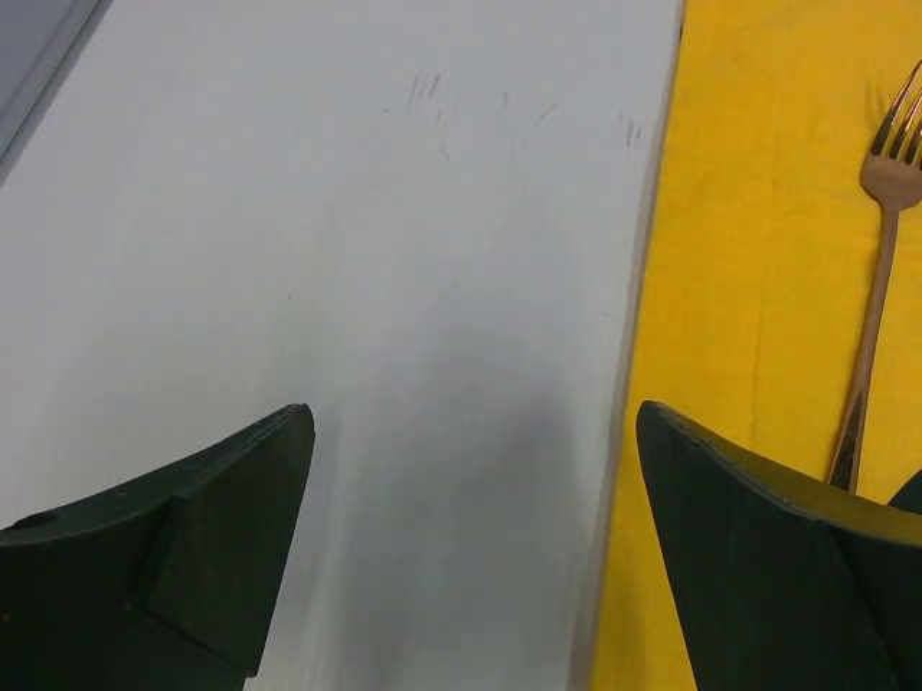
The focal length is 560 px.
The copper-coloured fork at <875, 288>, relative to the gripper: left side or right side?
right
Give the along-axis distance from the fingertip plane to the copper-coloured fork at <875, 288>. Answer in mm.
66 mm
